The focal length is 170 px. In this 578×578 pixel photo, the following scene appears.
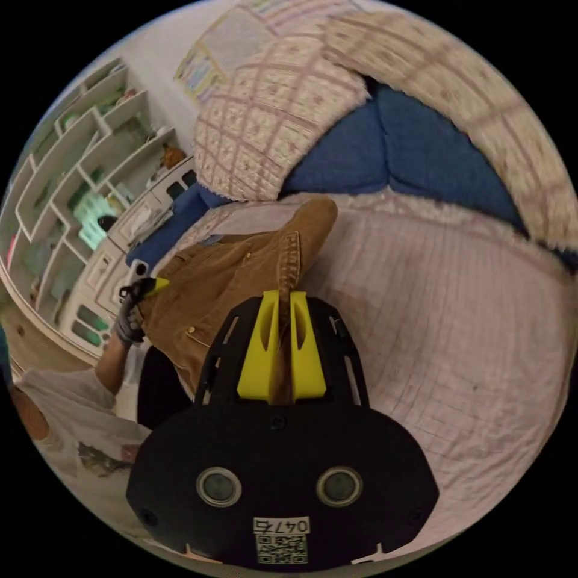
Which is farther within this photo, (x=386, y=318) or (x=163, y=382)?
(x=163, y=382)

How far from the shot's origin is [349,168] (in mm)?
362

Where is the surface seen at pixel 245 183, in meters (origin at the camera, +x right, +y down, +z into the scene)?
(-0.182, -0.442, 0.583)

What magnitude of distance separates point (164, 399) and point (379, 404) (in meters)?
0.521

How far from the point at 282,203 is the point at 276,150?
18.3 cm

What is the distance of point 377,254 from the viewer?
0.279 m

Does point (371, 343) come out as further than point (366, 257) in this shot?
No

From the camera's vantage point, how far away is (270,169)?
46.5cm

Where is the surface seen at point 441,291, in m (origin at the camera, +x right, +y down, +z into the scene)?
(0.226, -0.004, 0.194)

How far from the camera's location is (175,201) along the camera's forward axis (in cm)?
91.6

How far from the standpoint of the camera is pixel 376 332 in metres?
0.212

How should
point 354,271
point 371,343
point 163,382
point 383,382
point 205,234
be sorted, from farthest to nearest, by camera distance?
point 205,234, point 163,382, point 354,271, point 371,343, point 383,382

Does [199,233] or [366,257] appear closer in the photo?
[366,257]

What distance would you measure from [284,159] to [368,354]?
21.17 inches

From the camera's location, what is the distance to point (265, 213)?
0.552 metres

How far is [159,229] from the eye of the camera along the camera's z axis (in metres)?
0.849

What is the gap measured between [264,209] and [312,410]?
0.641 m

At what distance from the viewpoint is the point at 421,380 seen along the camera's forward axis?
0.509 ft

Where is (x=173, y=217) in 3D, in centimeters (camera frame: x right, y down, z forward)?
(-77.2, -50.3, 88.2)

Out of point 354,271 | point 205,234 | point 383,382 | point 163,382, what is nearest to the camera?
point 383,382

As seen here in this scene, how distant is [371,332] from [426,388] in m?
0.108

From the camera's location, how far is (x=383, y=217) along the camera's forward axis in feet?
1.066

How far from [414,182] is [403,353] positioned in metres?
0.396
